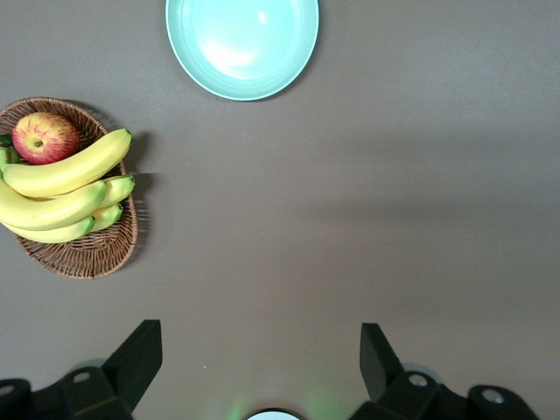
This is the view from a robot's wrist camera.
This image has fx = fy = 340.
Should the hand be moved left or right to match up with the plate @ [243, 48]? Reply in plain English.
Aligning the TCP with the plate @ [243, 48] requires a shift to the left.
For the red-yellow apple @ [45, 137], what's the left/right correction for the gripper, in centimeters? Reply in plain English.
Seen from the wrist camera, the red-yellow apple @ [45, 137] is offset from the fingertips by 30.0 cm left.
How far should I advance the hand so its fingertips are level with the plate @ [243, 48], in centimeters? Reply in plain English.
For the fingertips to be even with the plate @ [243, 48], the arm must advance 32.1 cm.
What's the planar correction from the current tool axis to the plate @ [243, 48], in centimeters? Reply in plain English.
In the gripper's own frame, pointing the fingers straight at the plate @ [243, 48] calls for a shift of 4.4 cm left and 26.1 cm up.
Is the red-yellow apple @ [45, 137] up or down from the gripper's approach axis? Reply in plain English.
In the end effector's frame, the vertical direction toward the red-yellow apple @ [45, 137] is up.
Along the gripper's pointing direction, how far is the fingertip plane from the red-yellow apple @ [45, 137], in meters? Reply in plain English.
Counting only the direction the gripper points, the red-yellow apple @ [45, 137] is ahead of the jaw tips by 0.287 m.
